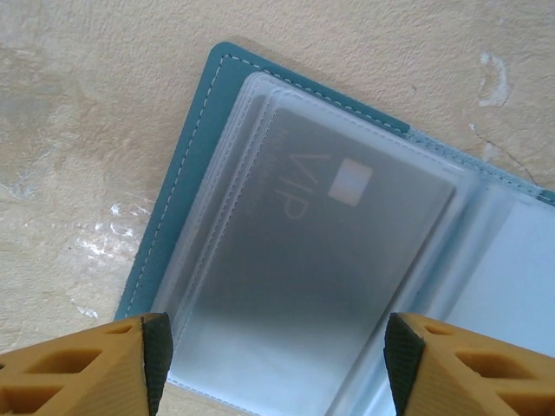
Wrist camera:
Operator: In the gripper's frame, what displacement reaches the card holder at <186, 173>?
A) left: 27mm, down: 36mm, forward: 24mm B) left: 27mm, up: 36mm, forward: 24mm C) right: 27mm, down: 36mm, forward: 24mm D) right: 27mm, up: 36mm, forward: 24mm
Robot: B
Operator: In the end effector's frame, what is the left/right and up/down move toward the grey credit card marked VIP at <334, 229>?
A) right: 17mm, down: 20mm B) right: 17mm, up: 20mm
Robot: B
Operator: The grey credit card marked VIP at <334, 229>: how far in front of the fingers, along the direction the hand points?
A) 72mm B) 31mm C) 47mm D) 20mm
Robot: D
